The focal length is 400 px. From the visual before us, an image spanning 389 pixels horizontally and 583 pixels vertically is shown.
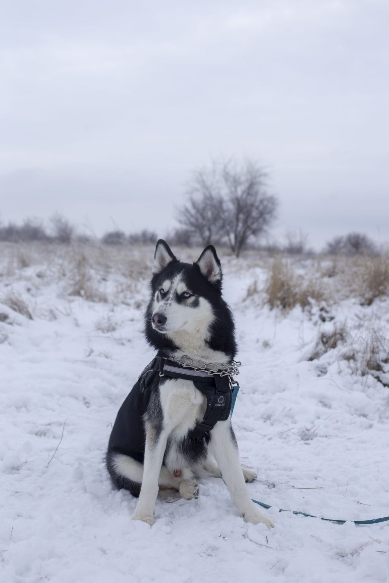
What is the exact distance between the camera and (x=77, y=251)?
11281mm

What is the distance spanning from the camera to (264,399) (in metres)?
4.77

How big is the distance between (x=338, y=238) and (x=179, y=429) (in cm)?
3087

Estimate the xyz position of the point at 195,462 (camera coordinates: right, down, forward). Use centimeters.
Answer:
(1, 122, 284)

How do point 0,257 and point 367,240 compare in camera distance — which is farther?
point 367,240

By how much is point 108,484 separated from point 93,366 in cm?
241

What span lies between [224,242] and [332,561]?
3369 cm

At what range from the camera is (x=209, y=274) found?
9.78ft

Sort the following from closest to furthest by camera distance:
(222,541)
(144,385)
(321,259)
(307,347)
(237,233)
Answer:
(222,541) → (144,385) → (307,347) → (321,259) → (237,233)

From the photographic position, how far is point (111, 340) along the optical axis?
637 centimetres

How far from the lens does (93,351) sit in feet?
18.6

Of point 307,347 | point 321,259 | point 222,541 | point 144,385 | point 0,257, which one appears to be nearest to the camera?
point 222,541

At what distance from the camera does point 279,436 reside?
3953 millimetres

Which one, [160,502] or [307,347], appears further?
[307,347]

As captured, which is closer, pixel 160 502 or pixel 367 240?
pixel 160 502

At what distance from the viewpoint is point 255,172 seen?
34.1 m

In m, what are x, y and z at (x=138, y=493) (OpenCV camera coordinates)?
(-0.39, 1.42, 2.78)

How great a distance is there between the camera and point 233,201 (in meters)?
34.2

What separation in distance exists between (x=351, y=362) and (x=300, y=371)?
0.65 m

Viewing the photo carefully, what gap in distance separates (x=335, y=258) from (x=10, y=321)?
9745 mm

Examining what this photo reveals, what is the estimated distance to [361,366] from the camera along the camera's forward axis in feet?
16.4

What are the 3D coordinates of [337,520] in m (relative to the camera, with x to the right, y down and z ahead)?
(0.92, 1.47, 2.55)

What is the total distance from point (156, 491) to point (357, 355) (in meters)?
3.56
